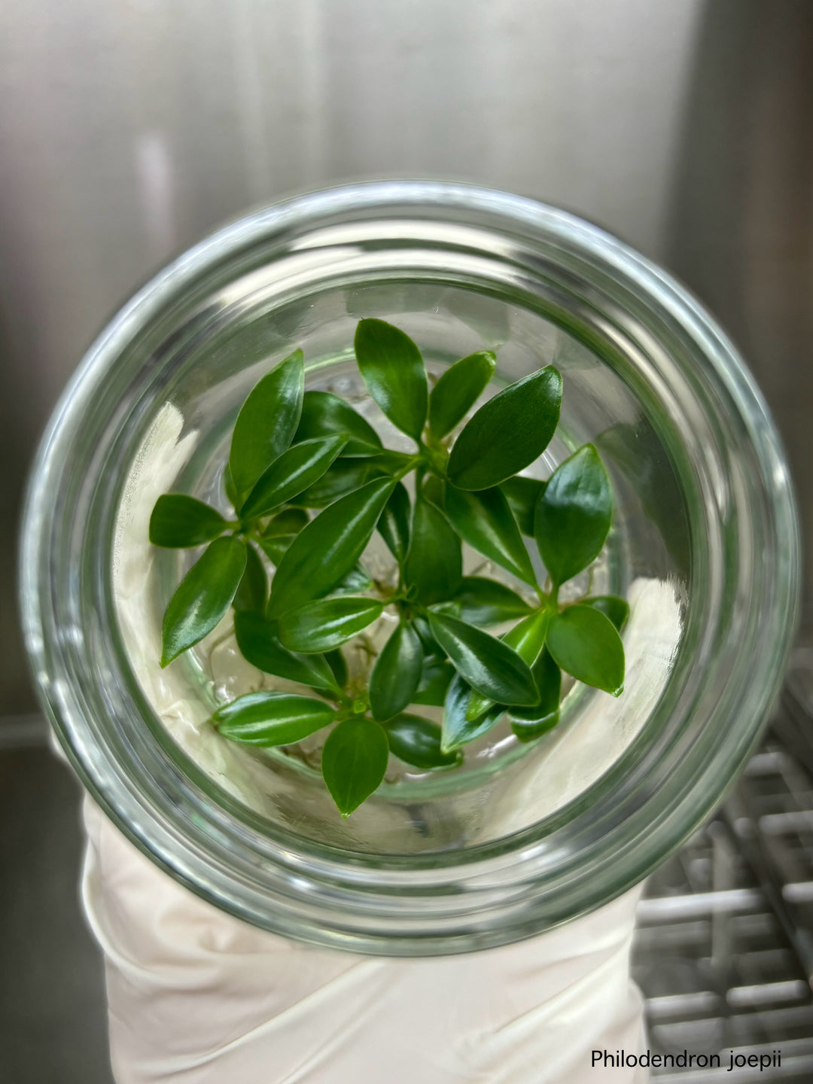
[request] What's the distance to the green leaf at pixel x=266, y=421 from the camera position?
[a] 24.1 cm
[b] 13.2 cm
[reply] [b]
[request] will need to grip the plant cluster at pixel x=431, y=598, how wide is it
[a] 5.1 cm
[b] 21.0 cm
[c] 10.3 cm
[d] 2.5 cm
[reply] [a]
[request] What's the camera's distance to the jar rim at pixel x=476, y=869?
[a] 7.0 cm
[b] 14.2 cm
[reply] [b]
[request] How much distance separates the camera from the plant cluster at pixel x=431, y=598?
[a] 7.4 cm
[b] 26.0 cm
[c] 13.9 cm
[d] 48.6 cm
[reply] [c]
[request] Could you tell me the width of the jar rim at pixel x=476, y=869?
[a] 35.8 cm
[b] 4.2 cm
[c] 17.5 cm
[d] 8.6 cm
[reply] [d]
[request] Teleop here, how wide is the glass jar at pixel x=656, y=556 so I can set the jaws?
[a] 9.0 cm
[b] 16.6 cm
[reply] [a]
